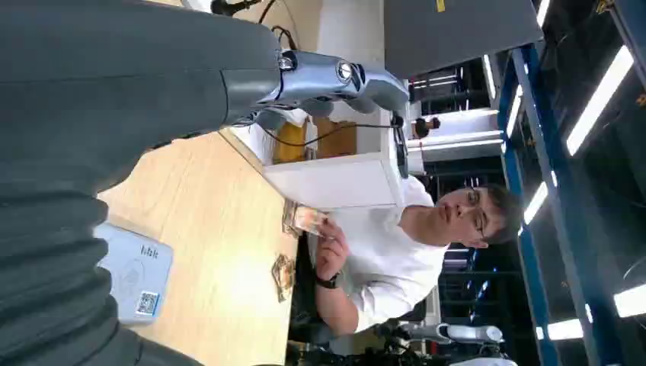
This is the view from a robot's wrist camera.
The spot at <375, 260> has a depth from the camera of 945 millimeters.
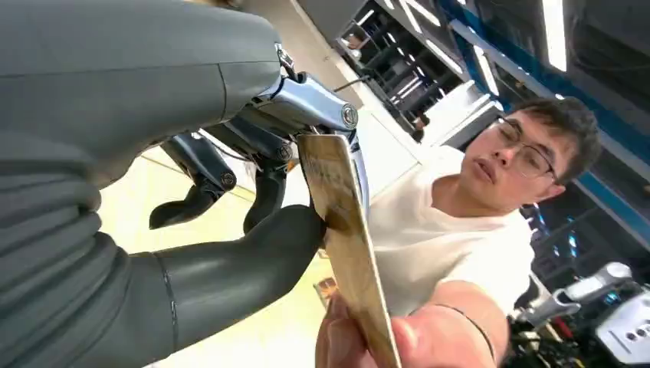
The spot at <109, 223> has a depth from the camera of 319 millimeters.
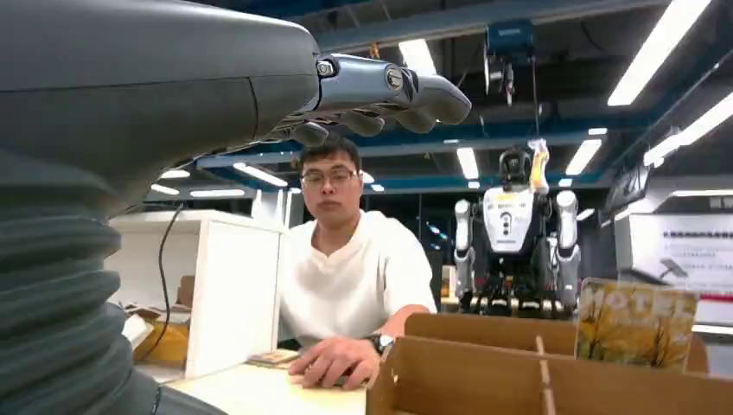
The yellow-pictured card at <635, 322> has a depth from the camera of 200 millimeters.
